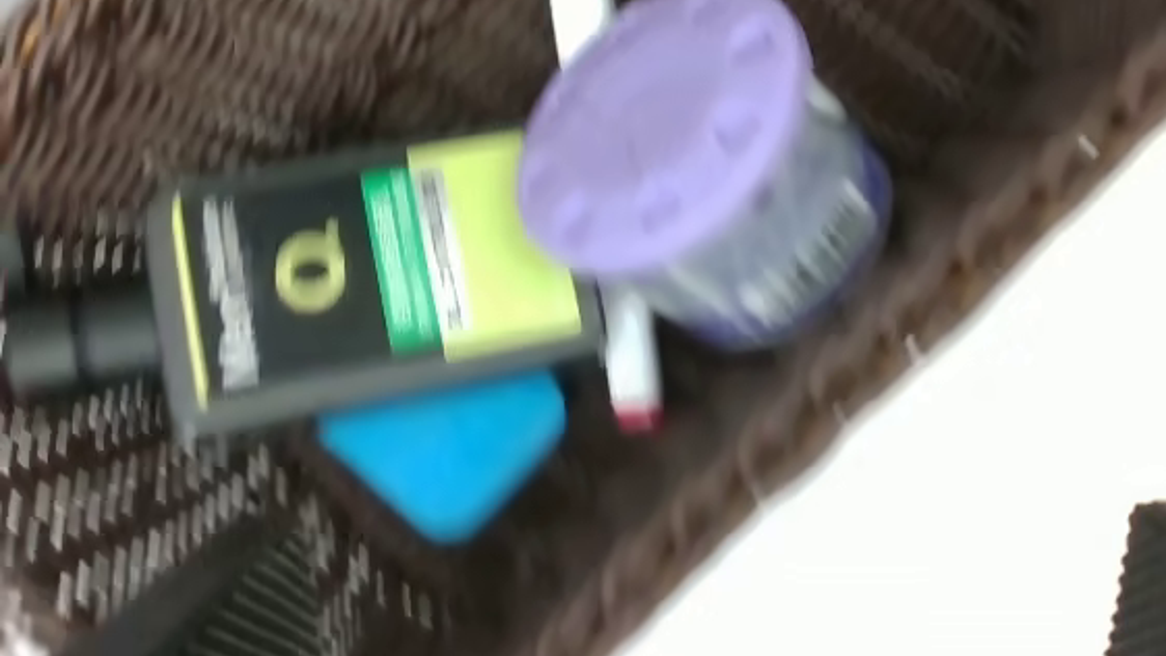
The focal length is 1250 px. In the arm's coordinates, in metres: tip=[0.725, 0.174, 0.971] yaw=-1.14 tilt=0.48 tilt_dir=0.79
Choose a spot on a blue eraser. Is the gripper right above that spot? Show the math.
Blue eraser: pixel (449, 453)
Spot straight below the gripper: (800, 432)
Error right in the picture: about -0.091 m
Error up in the picture: about -0.012 m
Picture right, in the arm's axes = (cos(yaw), sin(yaw)) = (cos(-1.14), sin(-1.14)) = (0.418, -0.909)
Picture up, in the arm's axes = (-sin(yaw), cos(yaw)) = (0.909, 0.418)
Move = error right * picture right + error up * picture up = -0.091 * (0.418, -0.909) + (-0.012) * (0.909, 0.418) = (-0.049, 0.078) m
Target = tip + move = (0.725, 0.174) + (-0.049, 0.078) = (0.676, 0.252) m
Distance to move = sqrt((-0.049)^2 + 0.078^2) = 0.092 m
Lined up (within 0.02 m)? 0.092 >= 0.02, so no
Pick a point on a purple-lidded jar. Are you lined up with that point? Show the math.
Purple-lidded jar: pixel (664, 121)
Spot straight below the gripper: (800, 432)
Error right in the picture: about -0.027 m
Error up in the picture: about 0.060 m
Picture right, in the arm's axes = (cos(yaw), sin(yaw)) = (cos(-1.14), sin(-1.14)) = (0.418, -0.909)
Picture up, in the arm's axes = (-sin(yaw), cos(yaw)) = (0.909, 0.418)
Move = error right * picture right + error up * picture up = -0.027 * (0.418, -0.909) + 0.060 * (0.909, 0.418) = (0.043, 0.050) m
Target = tip + move = (0.725, 0.174) + (0.043, 0.050) = (0.768, 0.224) m
Distance to move = sqrt(0.043^2 + 0.050^2) = 0.066 m
Lined up (within 0.02 m)? 0.066 >= 0.02, so no
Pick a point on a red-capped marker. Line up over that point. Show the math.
Red-capped marker: pixel (581, 5)
Spot straight below the gripper: (800, 432)
Error right in the picture: about -0.059 m
Error up in the picture: about 0.099 m
Picture right, in the arm's axes = (cos(yaw), sin(yaw)) = (cos(-1.14), sin(-1.14)) = (0.418, -0.909)
Picture up, in the arm's axes = (-sin(yaw), cos(yaw)) = (0.909, 0.418)
Move = error right * picture right + error up * picture up = -0.059 * (0.418, -0.909) + 0.099 * (0.909, 0.418) = (0.065, 0.095) m
Target = tip + move = (0.725, 0.174) + (0.065, 0.095) = (0.790, 0.269) m
Distance to move = sqrt(0.065^2 + 0.095^2) = 0.115 m
Already lined up (within 0.02 m)? 0.115 >= 0.02, so no
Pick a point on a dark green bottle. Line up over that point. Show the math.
Dark green bottle: pixel (353, 285)
Spot straight below the gripper: (800, 432)
Error right in the picture: about -0.101 m
Error up in the picture: about 0.029 m
Picture right, in the arm's axes = (cos(yaw), sin(yaw)) = (cos(-1.14), sin(-1.14)) = (0.418, -0.909)
Picture up, in the arm's axes = (-sin(yaw), cos(yaw)) = (0.909, 0.418)
Move = error right * picture right + error up * picture up = -0.101 * (0.418, -0.909) + 0.029 * (0.909, 0.418) = (-0.016, 0.104) m
Target = tip + move = (0.725, 0.174) + (-0.016, 0.104) = (0.709, 0.278) m
Distance to move = sqrt((-0.016)^2 + 0.104^2) = 0.105 m
Already lined up (within 0.02 m)? 0.105 >= 0.02, so no
